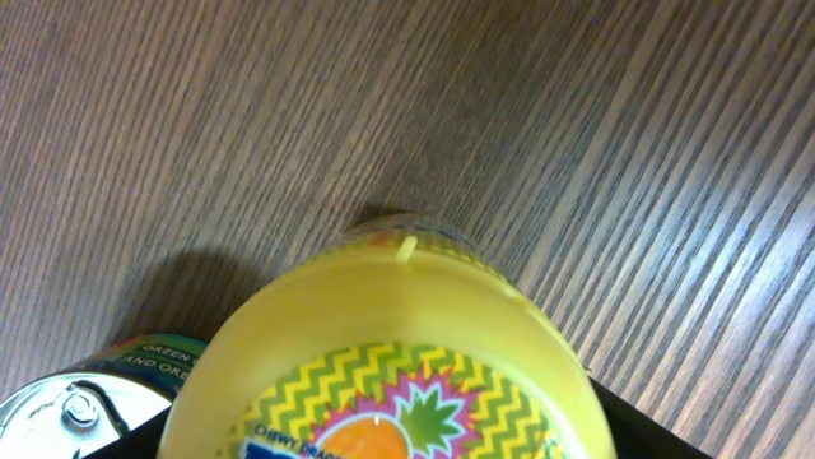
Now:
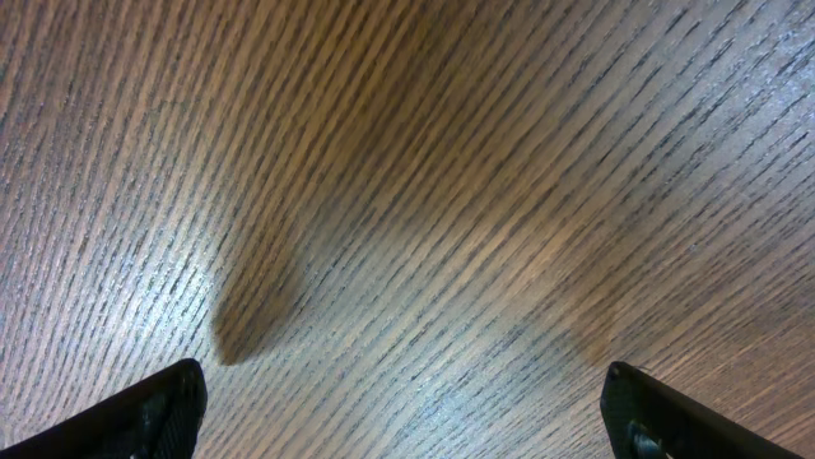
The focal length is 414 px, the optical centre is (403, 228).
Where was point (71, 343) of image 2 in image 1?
out of view
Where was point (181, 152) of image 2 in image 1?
out of view
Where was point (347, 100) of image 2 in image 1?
out of view
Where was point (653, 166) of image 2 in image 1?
out of view
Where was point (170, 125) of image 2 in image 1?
out of view
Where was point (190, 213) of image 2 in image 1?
out of view
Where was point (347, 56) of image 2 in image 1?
out of view
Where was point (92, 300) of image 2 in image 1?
out of view
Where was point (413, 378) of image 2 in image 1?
out of view
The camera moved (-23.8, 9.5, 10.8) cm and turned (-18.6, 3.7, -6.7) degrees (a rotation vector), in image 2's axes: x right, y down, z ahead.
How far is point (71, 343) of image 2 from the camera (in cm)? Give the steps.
In image 1: out of view, so can't triangulate
Estimated depth ≈ 10.0 cm
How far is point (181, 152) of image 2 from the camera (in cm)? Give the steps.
In image 1: out of view, so can't triangulate
Estimated depth ≈ 8.0 cm
